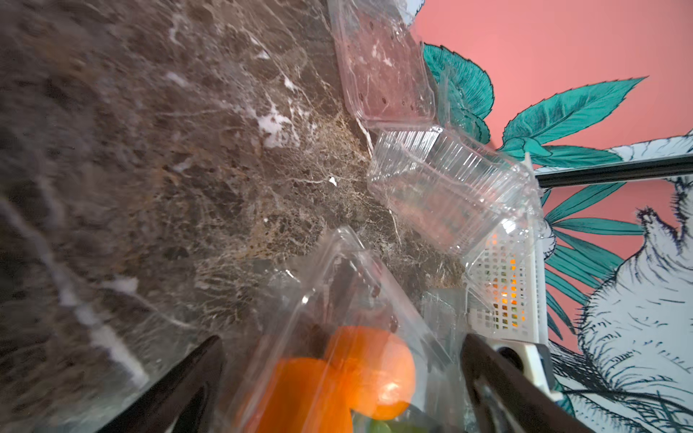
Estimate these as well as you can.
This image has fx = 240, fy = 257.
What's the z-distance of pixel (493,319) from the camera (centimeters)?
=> 42.3 cm
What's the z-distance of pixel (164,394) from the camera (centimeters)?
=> 6.6 cm
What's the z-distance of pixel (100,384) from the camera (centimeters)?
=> 9.5 cm
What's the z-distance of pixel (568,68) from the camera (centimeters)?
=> 40.1 cm
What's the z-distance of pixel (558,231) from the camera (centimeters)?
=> 65.2 cm
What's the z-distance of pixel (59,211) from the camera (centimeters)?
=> 9.0 cm
